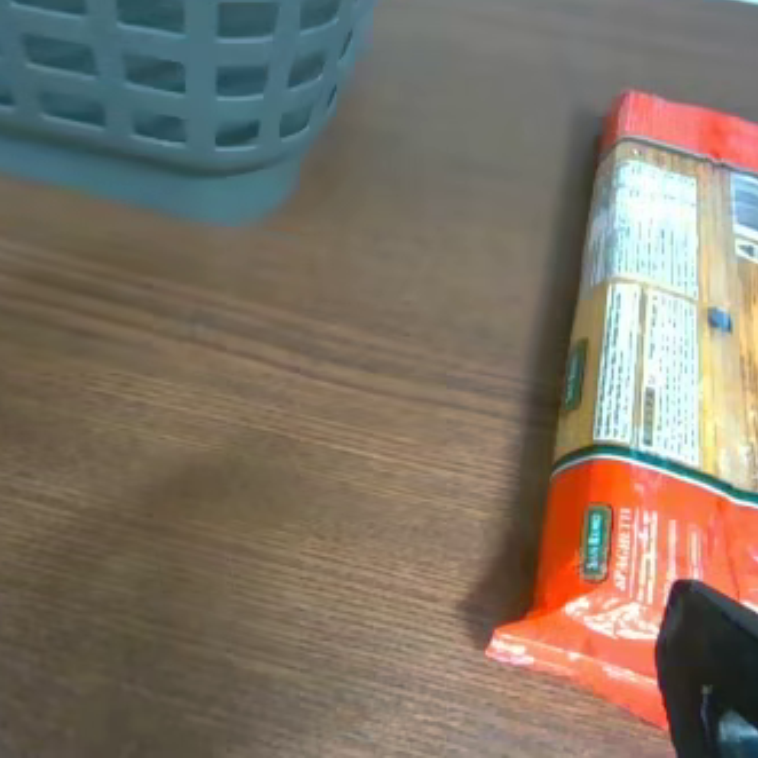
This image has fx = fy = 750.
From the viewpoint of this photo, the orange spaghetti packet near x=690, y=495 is 215 millimeters away.
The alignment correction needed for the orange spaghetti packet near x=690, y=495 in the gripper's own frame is 115 millimeters to the right and 58 millimeters down.
